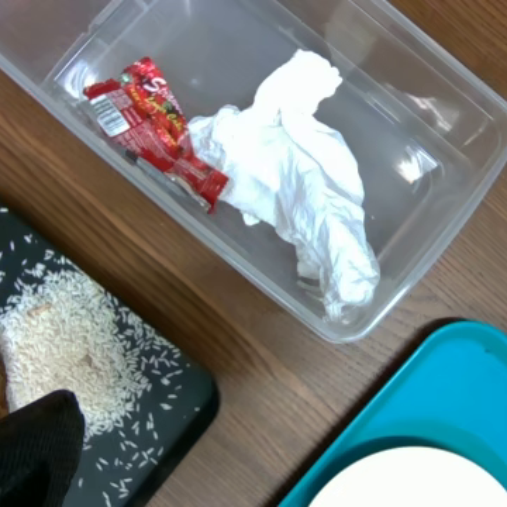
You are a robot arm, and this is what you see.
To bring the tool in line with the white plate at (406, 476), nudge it right.
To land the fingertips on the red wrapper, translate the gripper 0.130 m left, 0.023 m up and 0.294 m forward.
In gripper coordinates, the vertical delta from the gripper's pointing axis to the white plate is 0.242 m down.
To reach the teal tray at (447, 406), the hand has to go right.
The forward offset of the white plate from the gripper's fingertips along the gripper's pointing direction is 0.175 m.
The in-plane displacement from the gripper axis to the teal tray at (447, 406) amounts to 0.117 m right and 0.201 m down.
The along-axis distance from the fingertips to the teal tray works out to 0.209 m.
